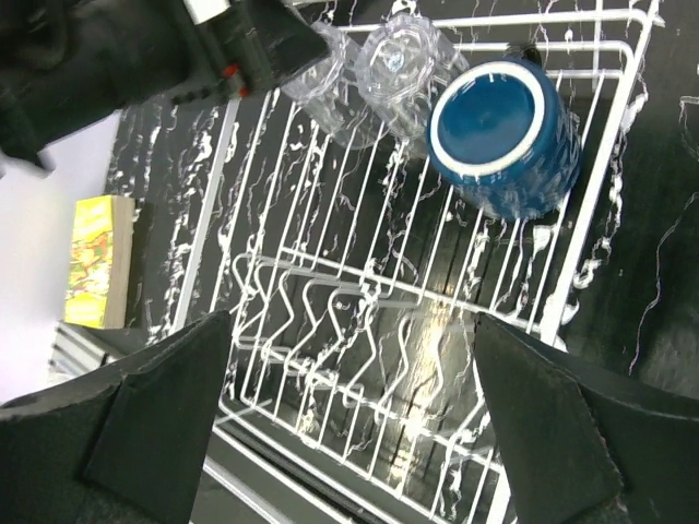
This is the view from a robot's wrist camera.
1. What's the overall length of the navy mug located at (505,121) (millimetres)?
Maybe 113 millimetres.
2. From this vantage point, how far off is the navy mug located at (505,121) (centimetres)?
About 25.4 centimetres.
